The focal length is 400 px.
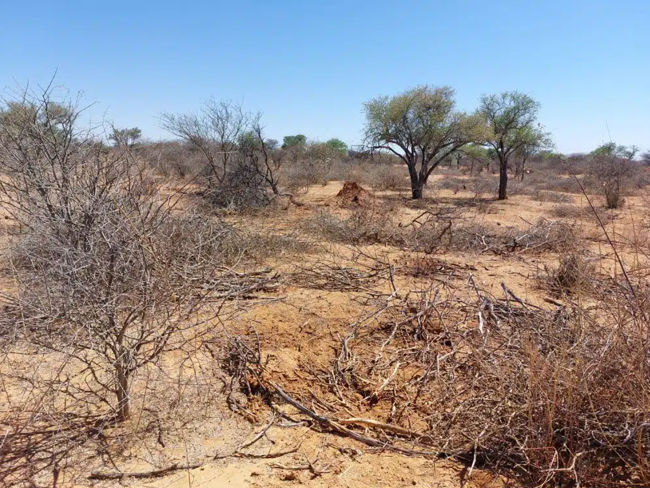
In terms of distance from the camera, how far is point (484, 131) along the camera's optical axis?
16.0 metres

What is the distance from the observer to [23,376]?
307 centimetres

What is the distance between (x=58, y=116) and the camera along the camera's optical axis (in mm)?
4478

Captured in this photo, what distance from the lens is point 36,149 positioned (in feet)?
11.0

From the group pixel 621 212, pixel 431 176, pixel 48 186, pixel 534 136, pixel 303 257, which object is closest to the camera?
pixel 48 186

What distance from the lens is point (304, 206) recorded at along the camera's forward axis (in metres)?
13.5

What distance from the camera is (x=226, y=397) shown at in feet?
10.5

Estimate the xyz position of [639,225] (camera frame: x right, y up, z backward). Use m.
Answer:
(8.20, 0.48, -10.59)

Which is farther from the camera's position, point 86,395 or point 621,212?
point 621,212

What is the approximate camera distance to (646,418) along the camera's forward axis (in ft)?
7.22

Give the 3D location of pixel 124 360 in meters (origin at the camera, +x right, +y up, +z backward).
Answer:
(-1.39, -0.81, -2.81)

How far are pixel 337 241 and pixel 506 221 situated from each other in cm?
650

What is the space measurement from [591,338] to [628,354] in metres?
0.43

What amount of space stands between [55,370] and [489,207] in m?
14.2

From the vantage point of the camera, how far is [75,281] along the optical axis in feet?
7.61

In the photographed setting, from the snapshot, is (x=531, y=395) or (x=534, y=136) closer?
(x=531, y=395)

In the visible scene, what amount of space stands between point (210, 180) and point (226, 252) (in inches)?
241

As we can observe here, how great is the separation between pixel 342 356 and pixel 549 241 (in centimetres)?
656

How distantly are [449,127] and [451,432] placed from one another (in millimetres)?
15458

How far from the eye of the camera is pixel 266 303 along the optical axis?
4866 millimetres

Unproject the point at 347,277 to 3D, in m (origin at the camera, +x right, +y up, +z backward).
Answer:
(0.33, -0.50, -5.92)

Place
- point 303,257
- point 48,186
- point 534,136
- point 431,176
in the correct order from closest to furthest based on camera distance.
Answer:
point 48,186
point 303,257
point 534,136
point 431,176

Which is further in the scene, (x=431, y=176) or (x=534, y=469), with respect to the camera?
(x=431, y=176)
